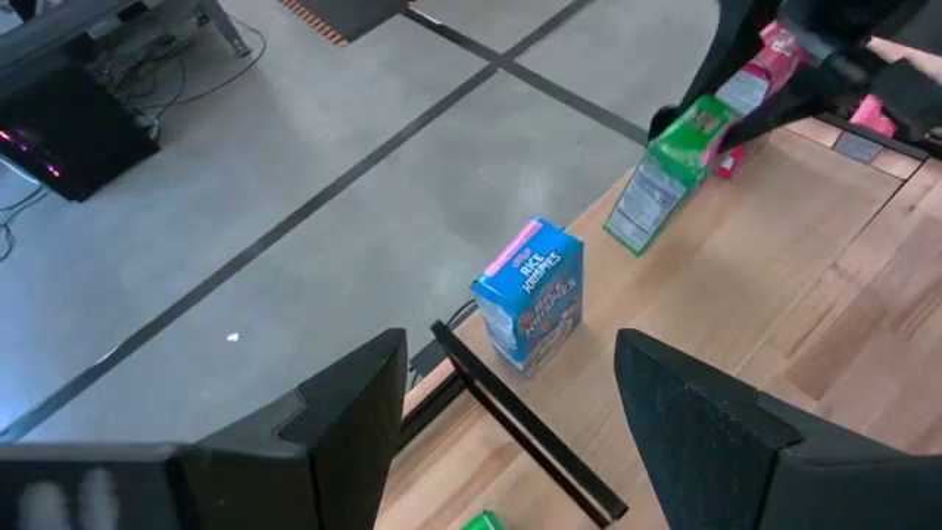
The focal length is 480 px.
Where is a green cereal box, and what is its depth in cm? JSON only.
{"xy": [671, 170], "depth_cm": 32.1}
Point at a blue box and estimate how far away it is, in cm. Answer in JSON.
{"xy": [527, 286], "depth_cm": 30.8}
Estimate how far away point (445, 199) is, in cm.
187.7
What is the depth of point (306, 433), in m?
0.061
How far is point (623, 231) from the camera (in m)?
0.400
